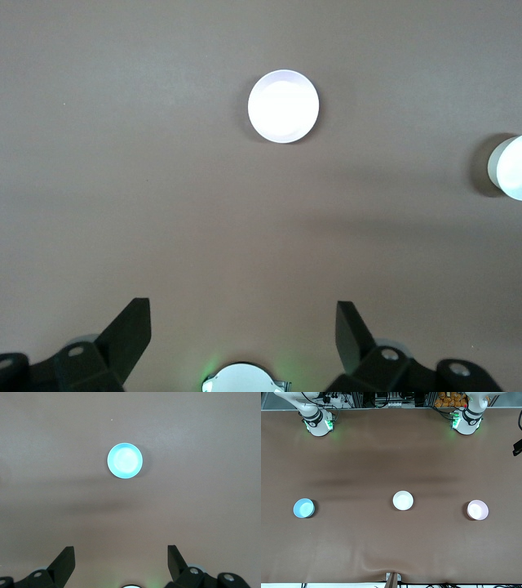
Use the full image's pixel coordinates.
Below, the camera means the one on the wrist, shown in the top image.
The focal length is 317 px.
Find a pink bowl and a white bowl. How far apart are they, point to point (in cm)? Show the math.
Pink bowl: at (282, 105), depth ≈ 57.3 cm
White bowl: at (509, 167), depth ≈ 54.3 cm
Offset in the image plane ≈ 40.8 cm
Depth offset = 57.3 - 54.3 = 3.0 cm
Total distance = √(offset in the image plane² + depth offset²) = √(40.8² + 3.0²) = 40.9 cm
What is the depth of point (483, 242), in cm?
60.9
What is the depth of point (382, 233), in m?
0.619
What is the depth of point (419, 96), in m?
0.558
